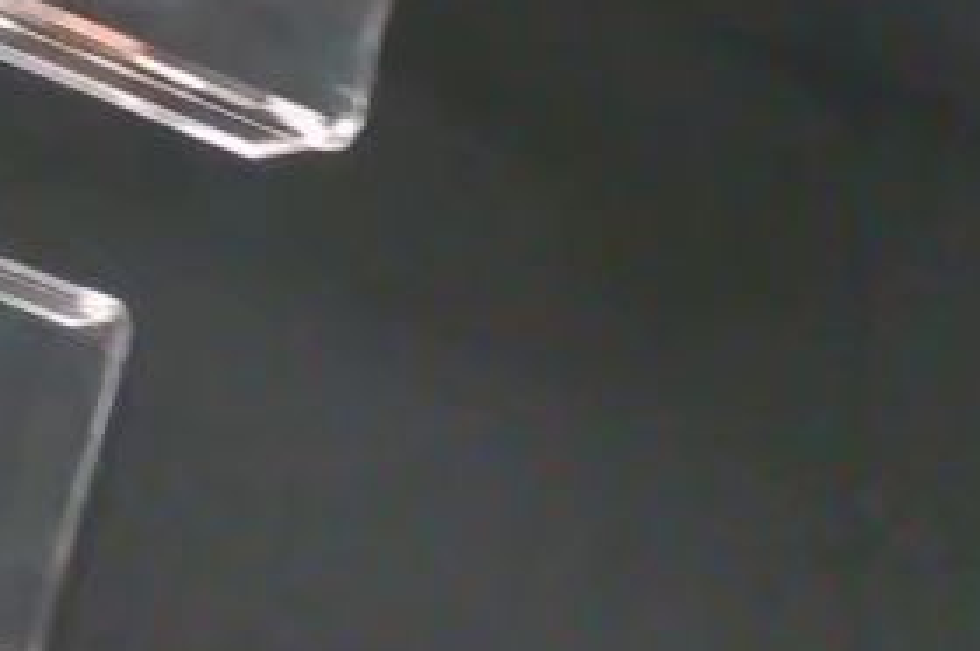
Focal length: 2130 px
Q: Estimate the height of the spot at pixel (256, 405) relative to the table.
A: Approximately 0.0 cm.
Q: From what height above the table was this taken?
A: Approximately 41.3 cm.
